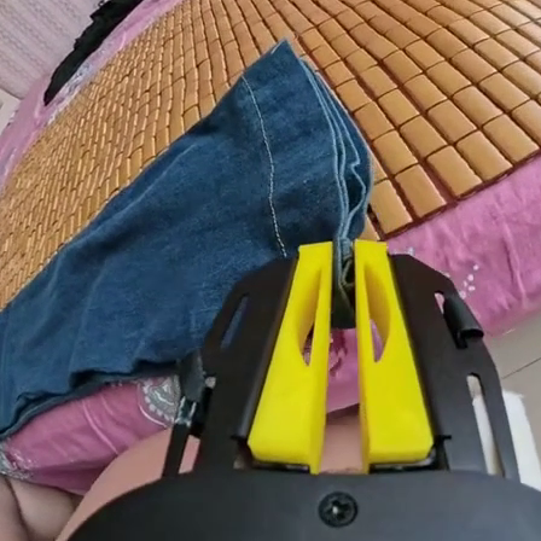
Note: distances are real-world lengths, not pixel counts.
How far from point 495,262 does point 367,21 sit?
301 millimetres

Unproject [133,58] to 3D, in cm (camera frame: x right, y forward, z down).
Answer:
(-35.7, 70.5, -49.7)

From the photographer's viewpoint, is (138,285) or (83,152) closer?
(138,285)

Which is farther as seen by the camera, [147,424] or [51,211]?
[51,211]

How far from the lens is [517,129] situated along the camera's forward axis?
178mm

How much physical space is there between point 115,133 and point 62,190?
17.6 cm

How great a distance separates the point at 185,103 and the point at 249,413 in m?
0.469

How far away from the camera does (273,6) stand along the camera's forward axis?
17.13 inches

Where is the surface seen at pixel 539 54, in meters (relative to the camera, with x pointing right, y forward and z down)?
(0.211, 0.180, -0.176)

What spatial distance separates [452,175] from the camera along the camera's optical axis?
198mm

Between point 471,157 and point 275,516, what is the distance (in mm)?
230

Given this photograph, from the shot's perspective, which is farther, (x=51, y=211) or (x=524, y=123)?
(x=51, y=211)

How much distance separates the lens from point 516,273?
0.183 metres

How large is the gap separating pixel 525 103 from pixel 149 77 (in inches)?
24.50

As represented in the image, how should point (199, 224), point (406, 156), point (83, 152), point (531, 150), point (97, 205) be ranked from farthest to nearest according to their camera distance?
point (83, 152) → point (97, 205) → point (199, 224) → point (406, 156) → point (531, 150)

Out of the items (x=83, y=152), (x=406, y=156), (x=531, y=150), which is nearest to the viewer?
(x=531, y=150)

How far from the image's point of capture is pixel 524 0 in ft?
0.658

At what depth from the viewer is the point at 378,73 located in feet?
0.870

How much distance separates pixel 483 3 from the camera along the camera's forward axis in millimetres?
225

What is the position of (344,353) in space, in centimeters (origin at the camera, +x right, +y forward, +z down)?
(4.8, 22.0, 5.6)

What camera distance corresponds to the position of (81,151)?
2.067 feet

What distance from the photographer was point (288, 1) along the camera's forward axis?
0.415 metres

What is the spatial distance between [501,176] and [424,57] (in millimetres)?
145
